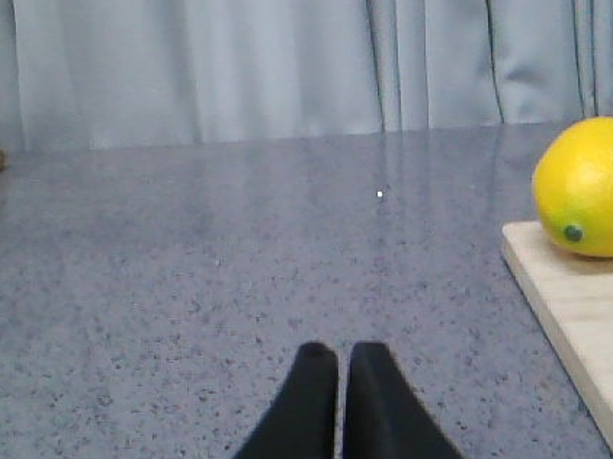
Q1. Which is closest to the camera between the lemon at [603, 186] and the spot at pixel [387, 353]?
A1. spot at pixel [387, 353]

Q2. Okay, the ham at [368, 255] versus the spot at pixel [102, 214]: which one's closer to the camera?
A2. no ham in this image

